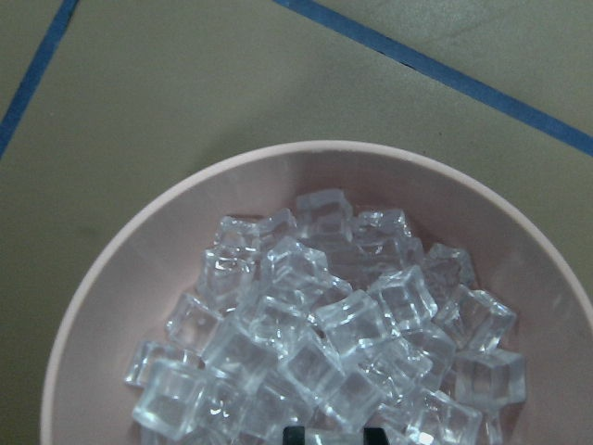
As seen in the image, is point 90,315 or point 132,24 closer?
point 90,315

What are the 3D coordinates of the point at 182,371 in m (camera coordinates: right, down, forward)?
(-0.050, 0.065, 0.186)

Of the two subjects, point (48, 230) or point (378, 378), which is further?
point (48, 230)

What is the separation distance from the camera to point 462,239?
186 millimetres

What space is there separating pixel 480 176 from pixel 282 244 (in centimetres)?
12.8

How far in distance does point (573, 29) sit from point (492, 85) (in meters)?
0.058

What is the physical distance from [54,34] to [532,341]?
298 millimetres

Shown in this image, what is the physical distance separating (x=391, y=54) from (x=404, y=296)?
0.462ft

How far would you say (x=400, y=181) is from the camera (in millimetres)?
168

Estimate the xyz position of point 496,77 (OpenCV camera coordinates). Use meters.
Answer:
(0.114, -0.083, 0.246)

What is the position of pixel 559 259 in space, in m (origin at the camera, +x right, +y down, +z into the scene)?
(0.091, 0.013, 0.149)

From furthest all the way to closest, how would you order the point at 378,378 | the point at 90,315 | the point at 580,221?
the point at 580,221 > the point at 378,378 > the point at 90,315

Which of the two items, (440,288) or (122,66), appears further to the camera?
(122,66)

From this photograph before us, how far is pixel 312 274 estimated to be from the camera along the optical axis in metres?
0.192

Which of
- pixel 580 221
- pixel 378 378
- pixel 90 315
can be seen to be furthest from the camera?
pixel 580 221

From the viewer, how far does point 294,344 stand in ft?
0.602

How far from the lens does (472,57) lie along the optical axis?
24.7 cm

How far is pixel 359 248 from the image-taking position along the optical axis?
0.198 metres

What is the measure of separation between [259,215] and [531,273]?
0.116 m

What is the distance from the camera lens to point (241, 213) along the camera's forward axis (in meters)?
0.196

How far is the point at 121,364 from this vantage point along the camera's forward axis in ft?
0.610

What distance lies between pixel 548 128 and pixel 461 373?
151mm

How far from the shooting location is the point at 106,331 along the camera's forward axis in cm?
16.9
